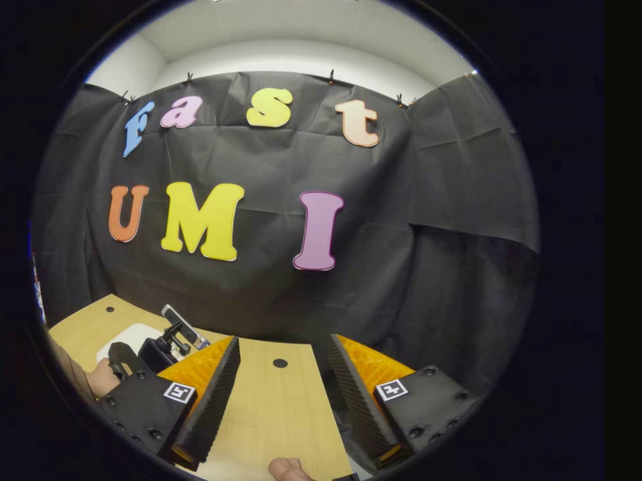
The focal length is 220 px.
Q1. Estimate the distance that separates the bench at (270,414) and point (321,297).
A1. 52.9 centimeters

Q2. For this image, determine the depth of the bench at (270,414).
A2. 40.6 centimeters

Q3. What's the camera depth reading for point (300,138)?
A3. 79.8 centimeters

